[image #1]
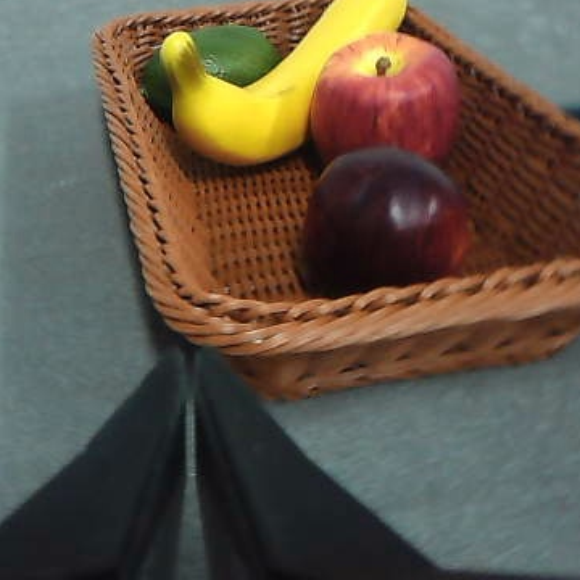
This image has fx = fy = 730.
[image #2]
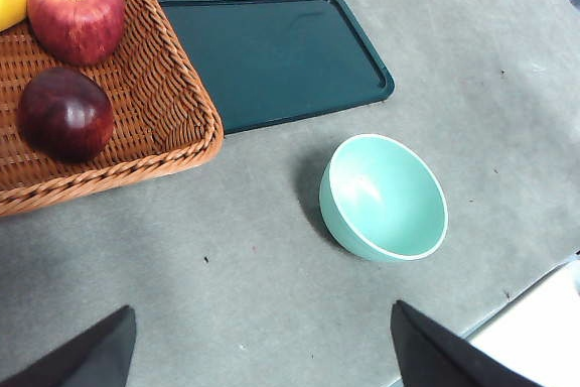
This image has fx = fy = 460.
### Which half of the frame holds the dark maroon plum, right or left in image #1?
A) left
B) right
B) right

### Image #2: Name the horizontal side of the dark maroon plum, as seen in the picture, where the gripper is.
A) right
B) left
A) right

